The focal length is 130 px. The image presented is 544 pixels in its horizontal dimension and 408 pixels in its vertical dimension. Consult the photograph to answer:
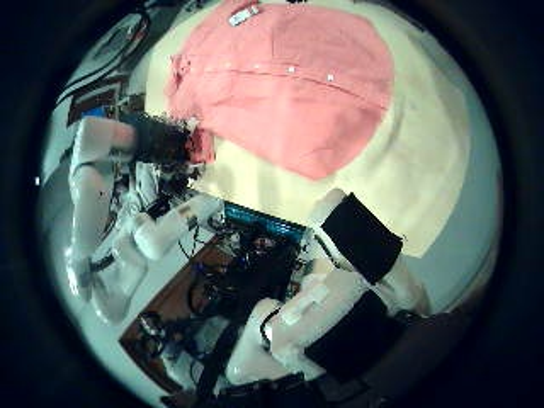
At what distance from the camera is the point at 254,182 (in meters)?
0.336

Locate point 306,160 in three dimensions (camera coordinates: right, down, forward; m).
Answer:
(0.082, -0.083, 0.252)

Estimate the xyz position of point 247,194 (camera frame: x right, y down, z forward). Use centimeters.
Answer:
(-5.7, -1.7, 36.4)

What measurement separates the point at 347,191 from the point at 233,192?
1.006 feet

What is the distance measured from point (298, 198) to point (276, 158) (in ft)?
0.350

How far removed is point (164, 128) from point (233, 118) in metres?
0.180

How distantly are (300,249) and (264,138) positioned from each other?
1.204 feet

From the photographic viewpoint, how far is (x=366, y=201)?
23.9 cm

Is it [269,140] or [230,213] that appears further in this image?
[230,213]

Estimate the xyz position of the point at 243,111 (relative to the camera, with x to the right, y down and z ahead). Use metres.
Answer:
(-0.054, -0.205, 0.255)

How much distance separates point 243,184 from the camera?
35.2 cm

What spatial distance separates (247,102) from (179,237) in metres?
0.414

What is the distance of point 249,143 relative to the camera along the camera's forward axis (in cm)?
28.9

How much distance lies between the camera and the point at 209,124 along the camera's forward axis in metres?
0.295

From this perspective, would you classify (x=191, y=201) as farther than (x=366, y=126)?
Yes

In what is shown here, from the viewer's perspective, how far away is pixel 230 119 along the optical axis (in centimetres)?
27.6

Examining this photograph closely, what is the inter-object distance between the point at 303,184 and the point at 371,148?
0.533 ft

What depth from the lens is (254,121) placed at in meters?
0.259

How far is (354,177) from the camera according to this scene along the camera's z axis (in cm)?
23.1

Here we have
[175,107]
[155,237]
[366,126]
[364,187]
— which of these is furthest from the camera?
[175,107]

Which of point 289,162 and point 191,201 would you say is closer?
point 289,162

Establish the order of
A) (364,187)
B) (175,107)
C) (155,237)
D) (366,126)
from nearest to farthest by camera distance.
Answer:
(366,126) → (364,187) → (155,237) → (175,107)

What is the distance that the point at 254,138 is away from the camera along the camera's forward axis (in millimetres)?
278
